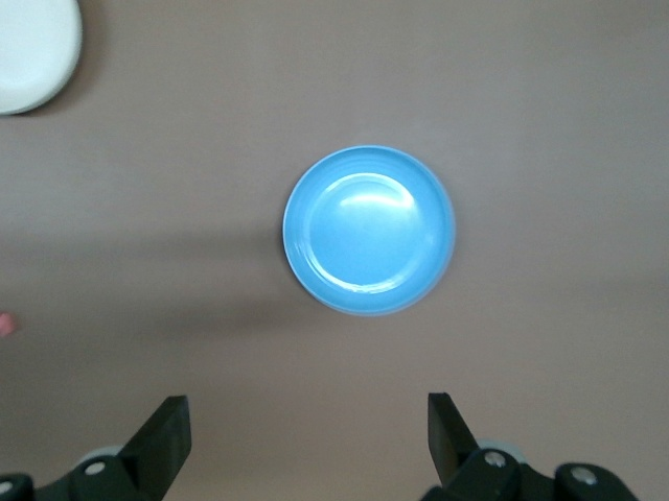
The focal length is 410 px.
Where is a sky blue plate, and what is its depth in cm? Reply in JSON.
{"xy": [367, 229], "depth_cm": 49.0}
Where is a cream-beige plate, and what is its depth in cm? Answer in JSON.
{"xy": [31, 51], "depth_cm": 45.7}
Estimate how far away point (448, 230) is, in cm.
47.3
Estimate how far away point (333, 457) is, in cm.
52.8
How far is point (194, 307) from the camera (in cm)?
50.4
